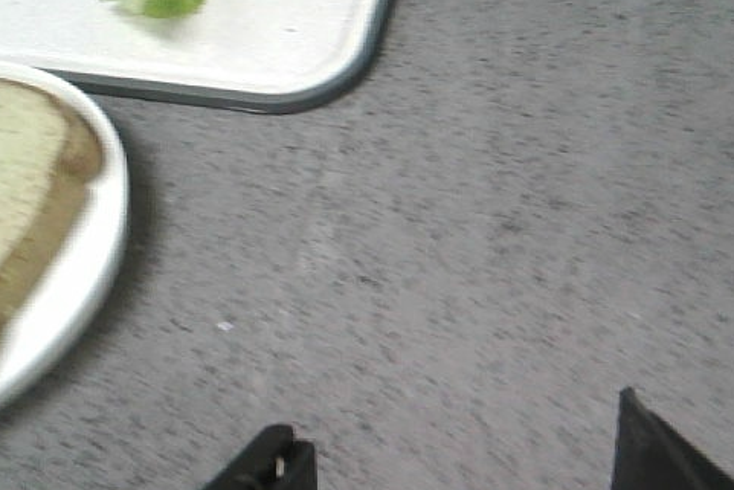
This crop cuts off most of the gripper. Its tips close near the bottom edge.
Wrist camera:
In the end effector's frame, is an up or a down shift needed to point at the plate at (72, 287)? Down.
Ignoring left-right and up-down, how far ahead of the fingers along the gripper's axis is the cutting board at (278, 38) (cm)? 27.5 cm.
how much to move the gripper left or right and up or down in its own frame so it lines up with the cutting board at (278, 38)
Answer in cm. Left by 8.4 cm, up by 4.8 cm.
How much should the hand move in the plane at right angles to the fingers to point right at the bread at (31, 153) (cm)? Left by 17.1 cm, up by 0.7 cm.
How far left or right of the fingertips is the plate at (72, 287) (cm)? Left by 14.9 cm.
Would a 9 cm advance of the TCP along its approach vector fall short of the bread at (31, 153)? Yes.
